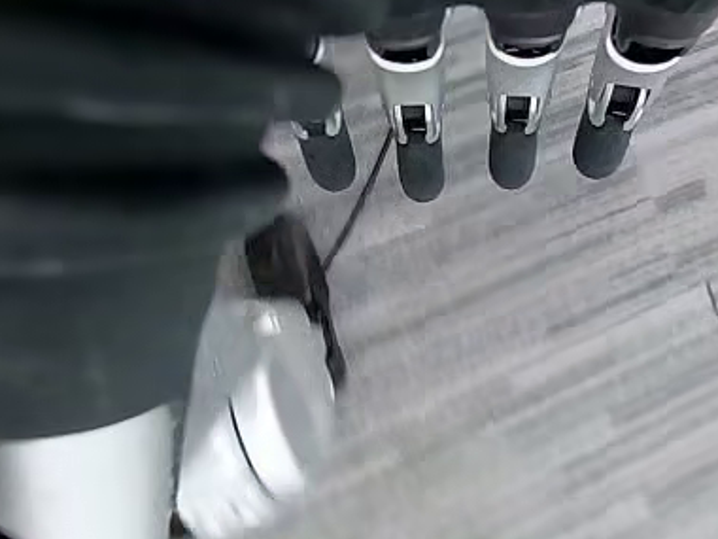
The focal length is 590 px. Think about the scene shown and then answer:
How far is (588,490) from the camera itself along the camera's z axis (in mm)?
666

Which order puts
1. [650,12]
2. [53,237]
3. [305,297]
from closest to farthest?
[53,237]
[650,12]
[305,297]

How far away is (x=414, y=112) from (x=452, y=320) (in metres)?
0.471

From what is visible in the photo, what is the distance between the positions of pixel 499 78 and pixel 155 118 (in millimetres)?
136

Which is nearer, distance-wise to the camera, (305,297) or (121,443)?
(121,443)

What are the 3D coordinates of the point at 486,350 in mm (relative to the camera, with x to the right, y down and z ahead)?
(143, 91, 657)

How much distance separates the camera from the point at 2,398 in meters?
0.078

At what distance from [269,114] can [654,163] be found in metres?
0.723

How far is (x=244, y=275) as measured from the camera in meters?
0.614

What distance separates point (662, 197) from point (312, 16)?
0.726 meters

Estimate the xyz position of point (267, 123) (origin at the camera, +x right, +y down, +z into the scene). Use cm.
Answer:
(-1.1, -1.8, 7.6)

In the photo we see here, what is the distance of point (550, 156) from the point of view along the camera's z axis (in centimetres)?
67.3

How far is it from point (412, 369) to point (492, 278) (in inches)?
5.33

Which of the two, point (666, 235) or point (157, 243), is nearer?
point (157, 243)

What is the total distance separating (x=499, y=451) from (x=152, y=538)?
1.936 feet

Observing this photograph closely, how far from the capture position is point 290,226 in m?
0.622

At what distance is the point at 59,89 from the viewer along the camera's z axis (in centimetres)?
5.7

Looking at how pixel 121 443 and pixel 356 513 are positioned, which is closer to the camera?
pixel 121 443

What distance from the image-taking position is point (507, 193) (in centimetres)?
66.7

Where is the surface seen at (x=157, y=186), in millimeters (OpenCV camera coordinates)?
(-22, -9, 67)

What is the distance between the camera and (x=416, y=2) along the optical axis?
8.4 cm

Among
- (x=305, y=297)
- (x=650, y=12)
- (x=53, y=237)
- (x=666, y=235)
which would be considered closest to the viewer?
(x=53, y=237)

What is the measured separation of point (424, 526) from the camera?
638 millimetres
